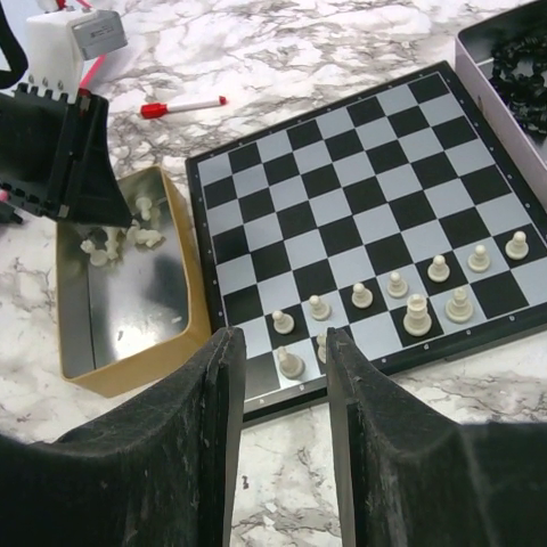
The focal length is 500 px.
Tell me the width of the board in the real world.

27.9 cm

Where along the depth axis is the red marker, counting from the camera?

57.5 cm

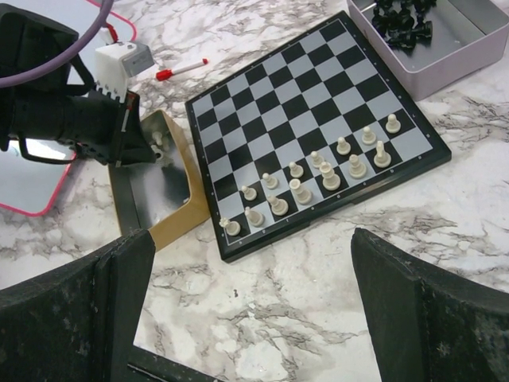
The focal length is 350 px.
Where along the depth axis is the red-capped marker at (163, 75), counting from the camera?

62.7 cm

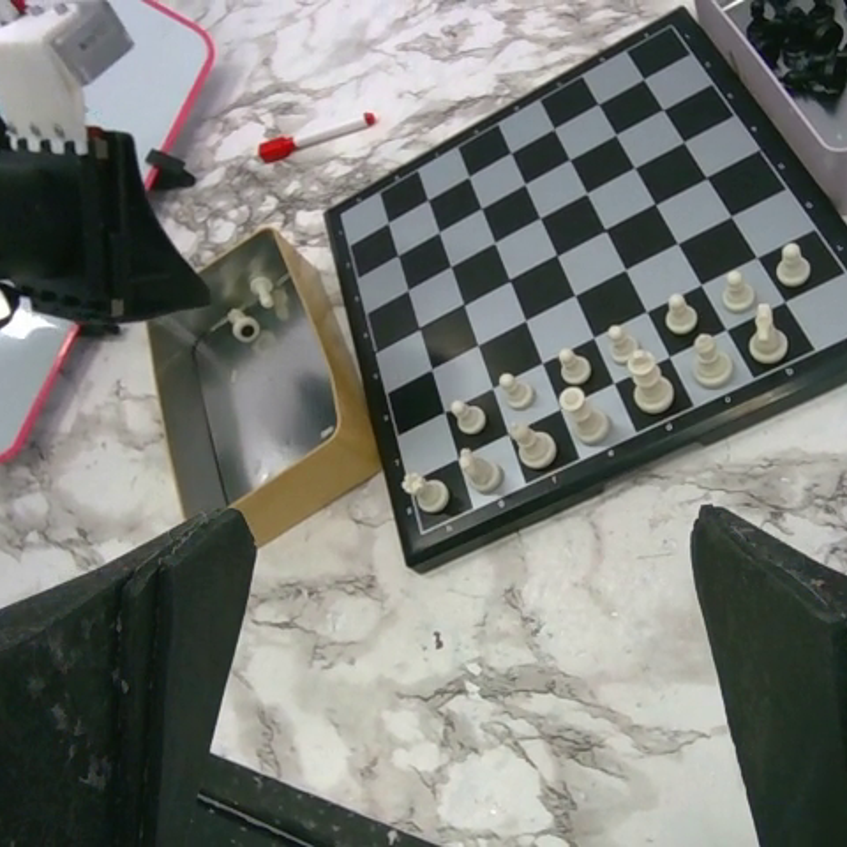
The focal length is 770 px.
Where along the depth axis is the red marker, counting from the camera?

61.9 cm

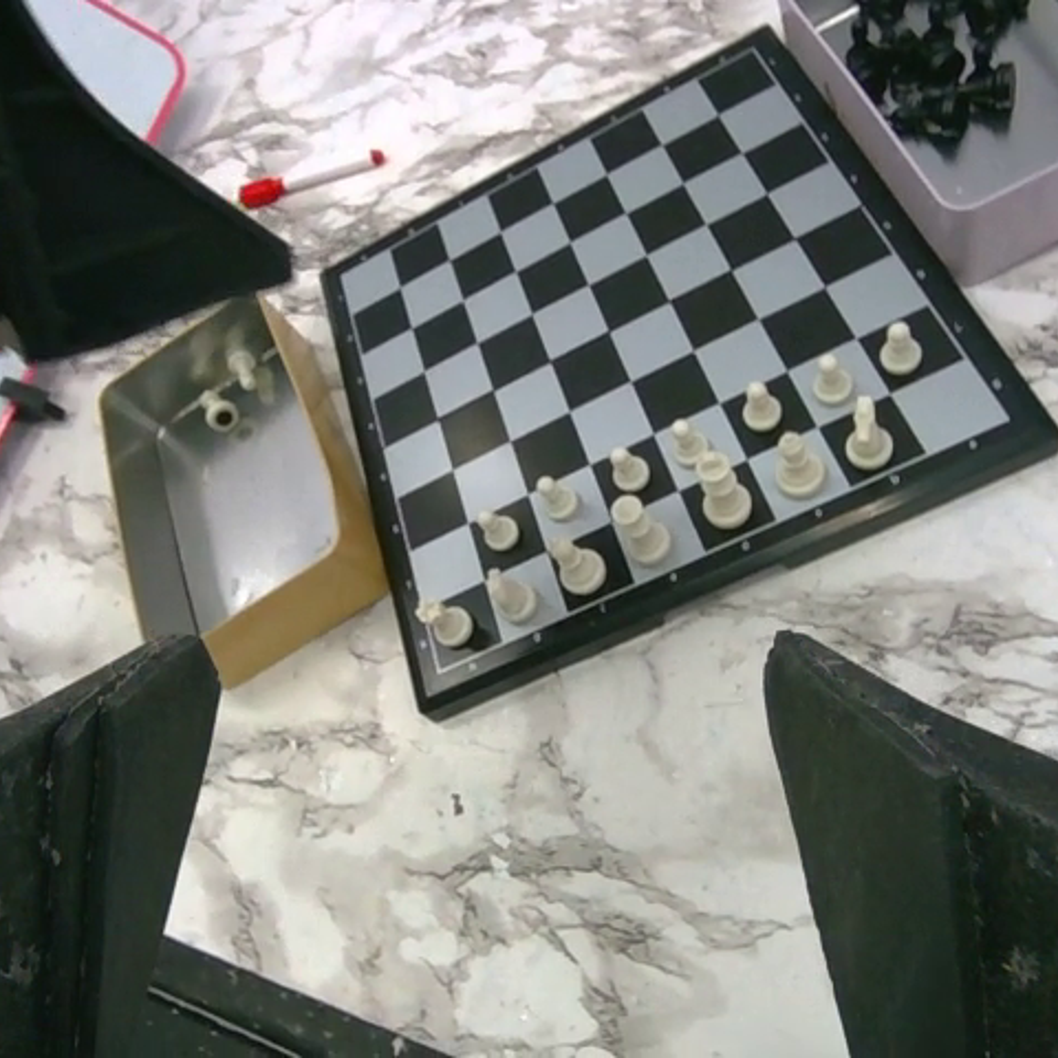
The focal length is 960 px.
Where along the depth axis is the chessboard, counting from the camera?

43.0 cm

